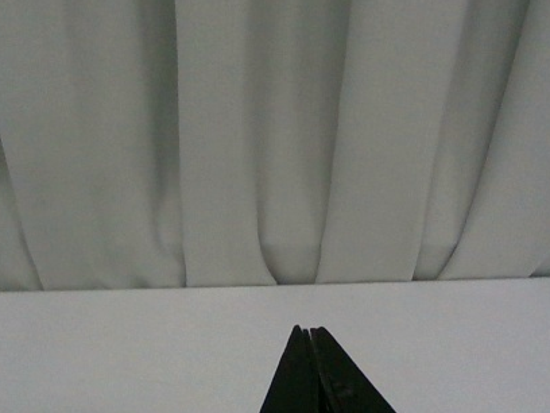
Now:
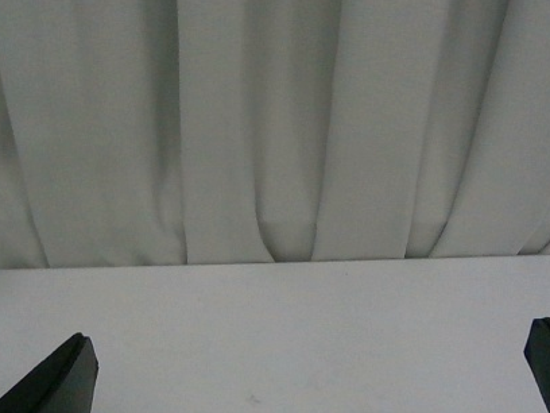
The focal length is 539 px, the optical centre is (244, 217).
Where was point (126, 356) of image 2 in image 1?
[121, 388]
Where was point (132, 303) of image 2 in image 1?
[129, 328]
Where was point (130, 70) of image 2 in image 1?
[125, 89]
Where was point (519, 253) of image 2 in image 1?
[532, 275]
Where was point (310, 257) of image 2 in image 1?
[314, 279]
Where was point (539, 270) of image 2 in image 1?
out of view
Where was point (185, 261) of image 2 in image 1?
[184, 284]
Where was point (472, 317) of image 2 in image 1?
[485, 345]
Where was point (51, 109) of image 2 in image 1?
[43, 129]
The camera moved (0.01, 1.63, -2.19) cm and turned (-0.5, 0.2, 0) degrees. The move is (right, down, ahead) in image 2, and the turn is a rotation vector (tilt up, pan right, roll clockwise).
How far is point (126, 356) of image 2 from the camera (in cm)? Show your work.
In image 1: (121, 388)
Lens distortion: small
Corrected for the turn = (121, 388) rotated by (0.5, -0.2, 0) degrees = (119, 383)
Shift in y = 383 − 356 = 27 px
Pixels from centre = 383 − 217 = 166 px
Depth = (focal length × move down − pixels from centre × move ahead) / shift = (539 × 1.63 − 166 × (-2.19)) / 27 = (878.57 − (-363.54)) / 27 = 1242.11 / 27 = 46.0 cm
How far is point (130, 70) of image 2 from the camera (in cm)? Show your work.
In image 1: (125, 89)
Lens distortion: small
Corrected for the turn = (125, 89) rotated by (0.5, -0.2, 0) degrees = (123, 84)
Shift in y = 84 − 70 = 14 px
Pixels from centre = 84 − 217 = -133 px
Depth = (focal length × move down − pixels from centre × move ahead) / shift = (539 × 1.63 − (-133) × (-2.19)) / 14 = (878.57 − 291.27) / 14 = 587.3 / 14 = 41.9 cm
